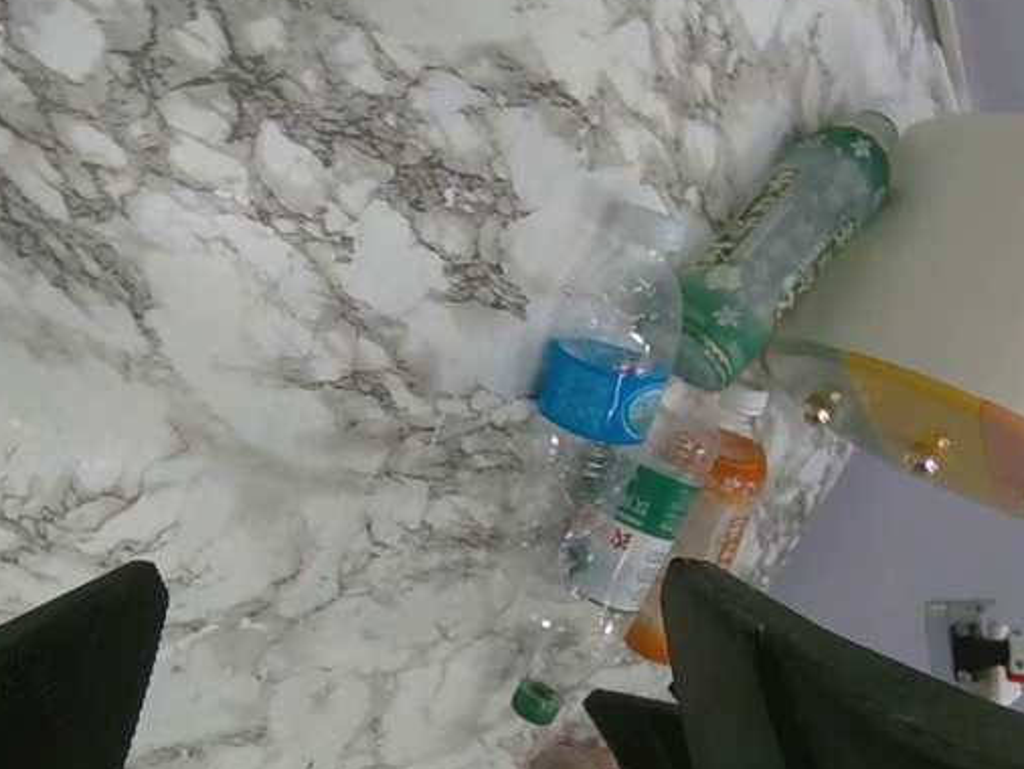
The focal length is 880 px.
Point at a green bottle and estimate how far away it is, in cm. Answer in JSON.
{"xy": [818, 201], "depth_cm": 51.1}
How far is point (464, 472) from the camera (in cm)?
48.6
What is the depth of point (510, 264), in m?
0.437
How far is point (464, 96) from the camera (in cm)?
37.3
